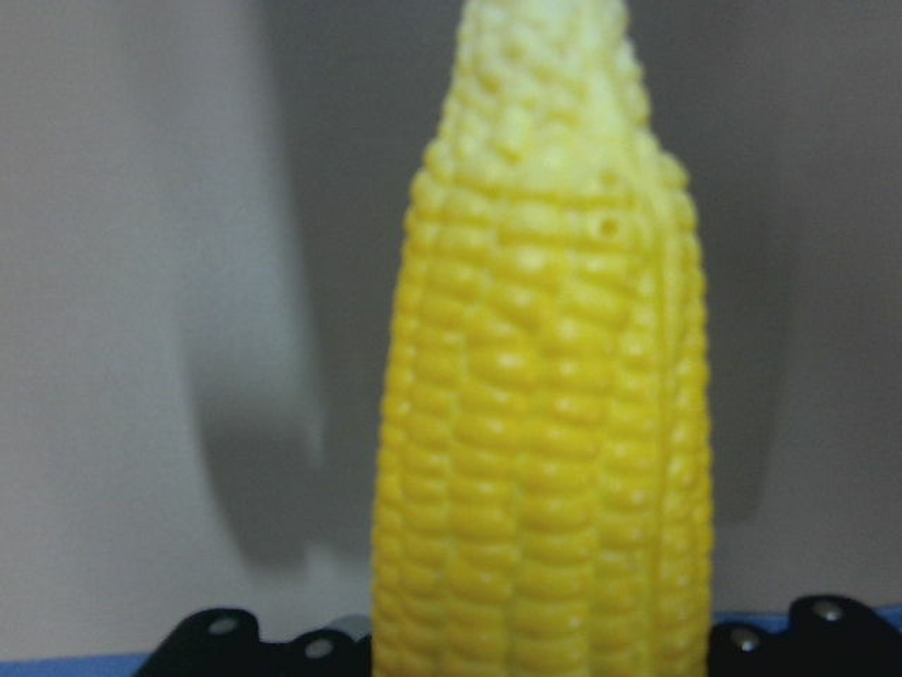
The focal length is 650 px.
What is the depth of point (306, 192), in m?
0.139
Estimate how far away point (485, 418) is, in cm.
9.0
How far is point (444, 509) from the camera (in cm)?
9.3
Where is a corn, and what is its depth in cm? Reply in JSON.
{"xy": [543, 528], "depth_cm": 8.9}
